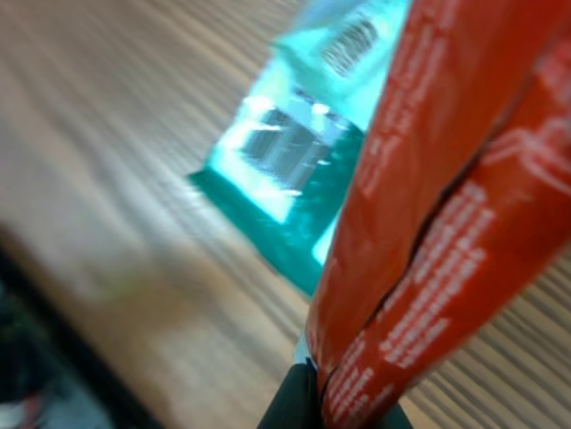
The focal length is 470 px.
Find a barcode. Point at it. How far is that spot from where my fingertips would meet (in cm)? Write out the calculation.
Where the fingertips would meet: pixel (336, 388), depth ≈ 9.5 cm
Barcode: pixel (356, 41), depth ≈ 16.4 cm
Forward = object depth - fingertip depth = 16.4 - 9.5 = 6.9 cm
Right of the fingertips ≈ 0.7 cm
Down from the fingertips ≈ -9.6 cm
Straight-line distance = sqrt(forward^2 + right^2 + down^2) = sqrt(6.9^2 + 0.7^2 + (-9.6)^2) = 11.8 cm
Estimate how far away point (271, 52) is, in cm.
23.0
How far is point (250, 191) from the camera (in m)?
0.227
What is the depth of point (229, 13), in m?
0.238
